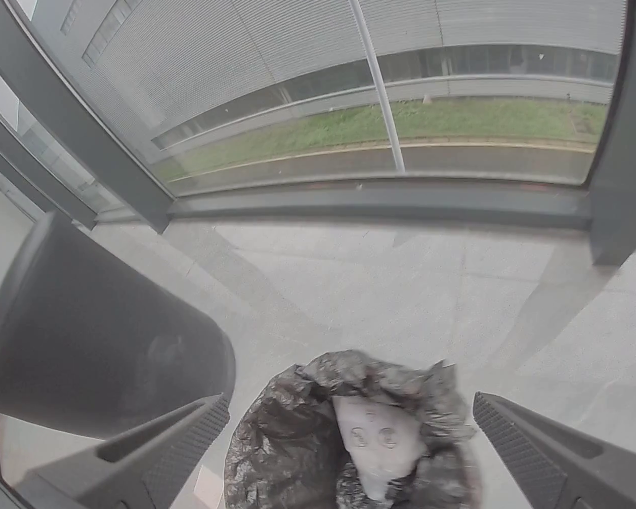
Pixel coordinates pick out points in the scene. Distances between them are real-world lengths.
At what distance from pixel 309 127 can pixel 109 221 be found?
184.2 cm

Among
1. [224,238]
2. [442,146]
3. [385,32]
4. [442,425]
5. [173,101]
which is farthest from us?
[224,238]

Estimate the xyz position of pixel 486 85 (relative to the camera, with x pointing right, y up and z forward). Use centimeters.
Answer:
(27.4, 28.9, 34.3)

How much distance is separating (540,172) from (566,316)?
0.954 feet

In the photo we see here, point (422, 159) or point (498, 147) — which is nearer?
point (498, 147)

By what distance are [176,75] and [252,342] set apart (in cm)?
67.5

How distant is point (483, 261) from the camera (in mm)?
447

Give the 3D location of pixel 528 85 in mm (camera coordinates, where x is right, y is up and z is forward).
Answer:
(335, 284, 305)

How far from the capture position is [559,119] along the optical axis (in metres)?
0.32

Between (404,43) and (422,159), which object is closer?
(404,43)

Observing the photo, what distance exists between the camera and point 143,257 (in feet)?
3.48

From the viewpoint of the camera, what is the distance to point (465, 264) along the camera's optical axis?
18.14 inches

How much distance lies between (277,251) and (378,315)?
335 millimetres

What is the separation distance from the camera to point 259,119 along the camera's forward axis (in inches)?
23.59

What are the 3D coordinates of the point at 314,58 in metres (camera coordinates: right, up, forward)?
(-0.013, 0.365, 0.429)

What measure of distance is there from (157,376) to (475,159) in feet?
2.31

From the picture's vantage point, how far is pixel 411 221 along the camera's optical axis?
0.57 meters

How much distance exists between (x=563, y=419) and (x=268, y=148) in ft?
2.75

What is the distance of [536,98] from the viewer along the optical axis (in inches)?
12.32

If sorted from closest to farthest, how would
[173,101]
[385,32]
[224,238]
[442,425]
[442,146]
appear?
[442,425], [385,32], [442,146], [173,101], [224,238]

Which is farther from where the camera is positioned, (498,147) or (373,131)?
(373,131)

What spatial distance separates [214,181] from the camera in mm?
887

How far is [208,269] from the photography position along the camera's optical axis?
792 mm
